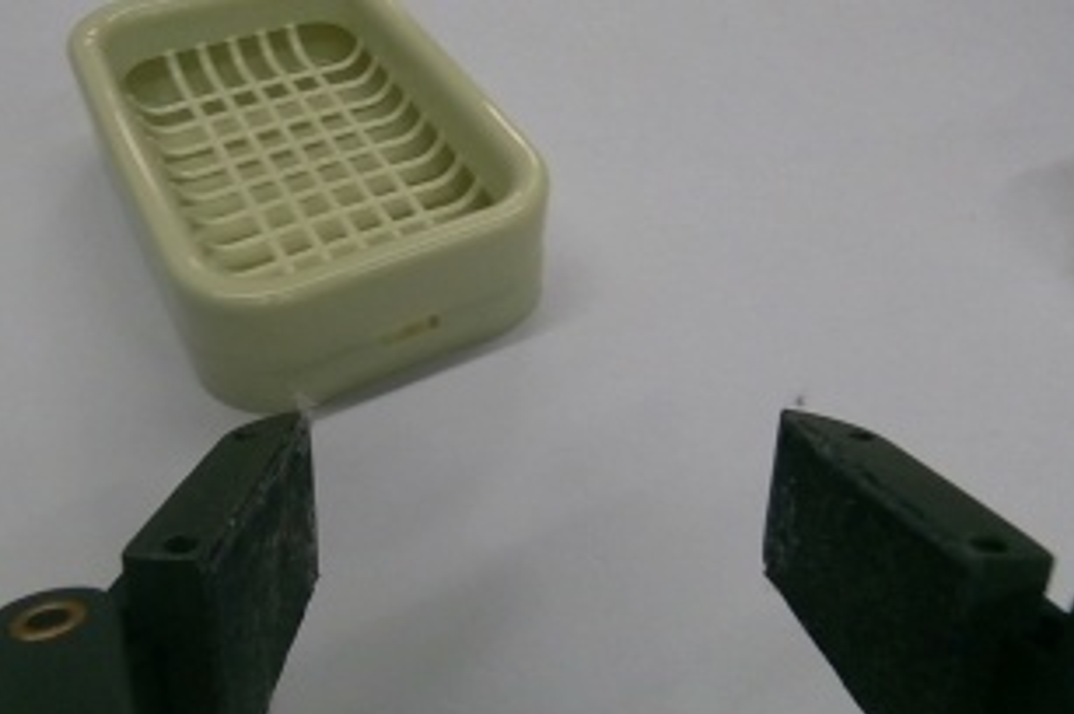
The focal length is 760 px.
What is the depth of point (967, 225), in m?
0.211
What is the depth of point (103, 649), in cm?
6.2
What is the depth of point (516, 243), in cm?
16.5
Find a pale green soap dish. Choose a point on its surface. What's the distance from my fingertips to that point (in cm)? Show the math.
Where the fingertips would meet: pixel (526, 470), depth ≈ 11.4 cm
Pale green soap dish: pixel (330, 176), depth ≈ 19.4 cm
Forward = object depth − fingertip depth = 19.4 − 11.4 = 8.0 cm
Right of the fingertips ≈ -4.3 cm
Down from the fingertips ≈ -7.0 cm
Distance = √(forward² + right² + down²) = √(8.0² + (-4.3)² + (-7.0)²) = 11.5 cm
